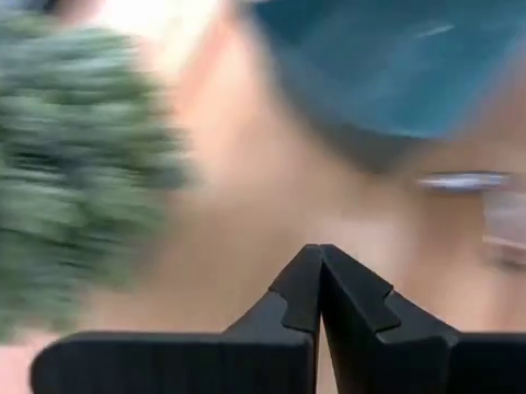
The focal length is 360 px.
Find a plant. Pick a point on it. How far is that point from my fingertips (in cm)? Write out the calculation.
Where the fingertips would meet: at (323, 262), depth ≈ 11.0 cm
Plant: at (58, 151), depth ≈ 12.8 cm
Forward = object depth - fingertip depth = 12.8 - 11.0 = 1.8 cm
Right of the fingertips ≈ -9.4 cm
Down from the fingertips ≈ -3.7 cm
Straight-line distance = sqrt(forward^2 + right^2 + down^2) = sqrt(1.8^2 + (-9.4)^2 + (-3.7)^2) = 10.3 cm
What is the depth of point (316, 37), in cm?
27.5
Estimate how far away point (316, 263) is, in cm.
8.9
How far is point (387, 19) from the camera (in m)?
0.279
